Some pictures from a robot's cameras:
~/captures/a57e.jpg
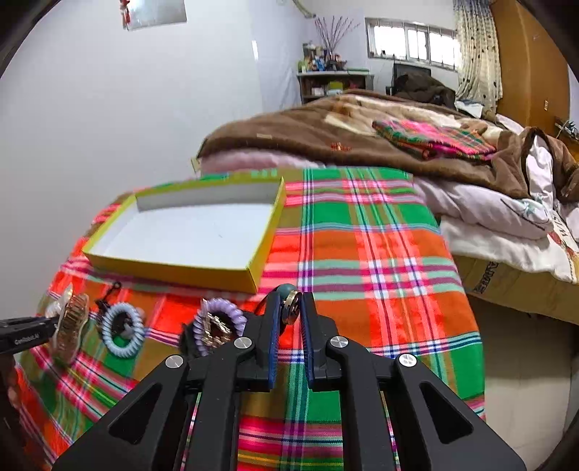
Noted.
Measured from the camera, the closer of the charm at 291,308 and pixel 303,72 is the charm at 291,308.
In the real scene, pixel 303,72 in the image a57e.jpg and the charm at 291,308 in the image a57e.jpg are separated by 242.9 centimeters, point to point.
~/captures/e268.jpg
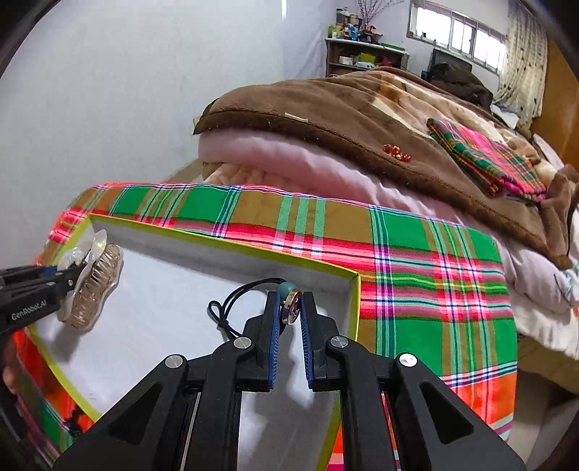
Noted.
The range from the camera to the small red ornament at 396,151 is 33.1 centimeters.
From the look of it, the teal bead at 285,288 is 13.0 centimeters from the camera.
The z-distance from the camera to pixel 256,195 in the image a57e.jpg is 28.8 centimeters.
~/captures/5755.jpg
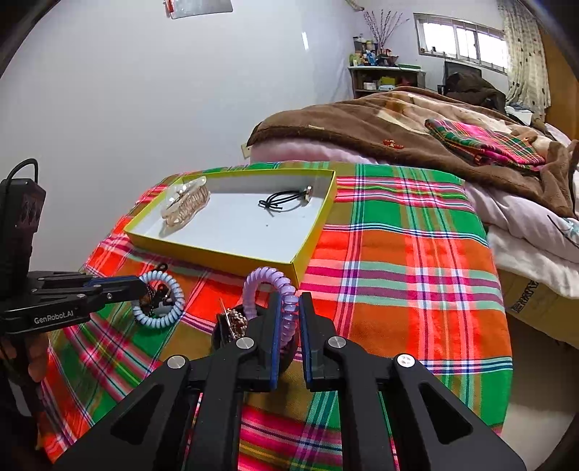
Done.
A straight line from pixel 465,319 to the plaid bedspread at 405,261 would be 7.6 centimeters long.
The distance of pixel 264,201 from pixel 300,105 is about 147.4 centimeters.
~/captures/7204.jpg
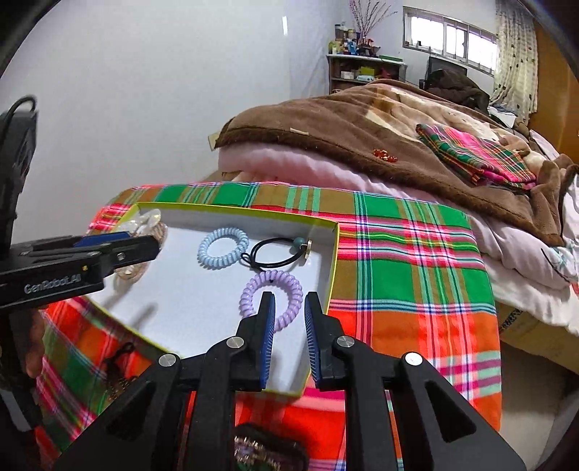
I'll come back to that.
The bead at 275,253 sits 22.0 centimeters from the camera.
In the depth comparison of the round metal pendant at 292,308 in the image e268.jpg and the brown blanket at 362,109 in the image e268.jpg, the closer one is the round metal pendant.
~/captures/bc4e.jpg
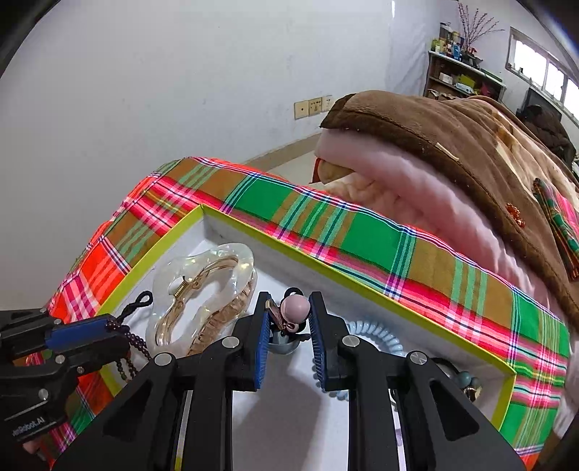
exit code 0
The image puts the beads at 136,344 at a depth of 11.8 centimeters.
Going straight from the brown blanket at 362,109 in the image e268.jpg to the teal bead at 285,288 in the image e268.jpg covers 42.8 centimeters.
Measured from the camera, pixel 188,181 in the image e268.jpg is 104.9 centimeters away.
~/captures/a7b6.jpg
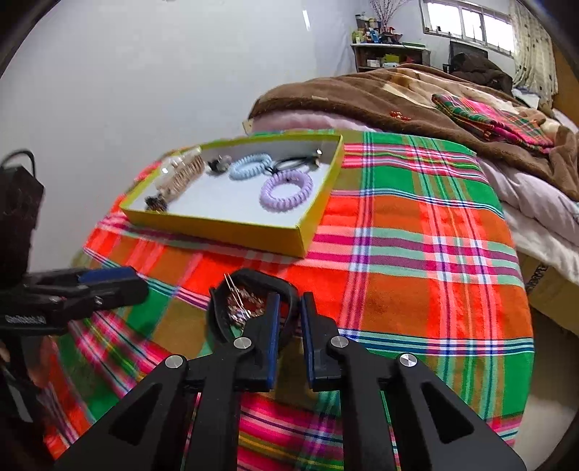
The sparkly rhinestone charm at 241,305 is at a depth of 13.9 centimeters.
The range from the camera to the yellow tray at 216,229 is 17.9 centimeters.
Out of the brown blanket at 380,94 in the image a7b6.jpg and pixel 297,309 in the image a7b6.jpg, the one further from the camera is the brown blanket at 380,94 in the image a7b6.jpg.
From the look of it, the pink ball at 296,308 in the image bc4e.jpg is 10.5 centimeters from the camera.
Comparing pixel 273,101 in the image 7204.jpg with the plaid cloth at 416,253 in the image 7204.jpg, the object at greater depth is pixel 273,101 in the image 7204.jpg.
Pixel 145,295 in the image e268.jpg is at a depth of 15.1 centimeters.
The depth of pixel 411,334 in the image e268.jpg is 13.0 centimeters.
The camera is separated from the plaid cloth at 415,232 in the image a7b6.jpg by 15.7 centimeters.
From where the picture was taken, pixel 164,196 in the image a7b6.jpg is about 26.5 centimeters away.
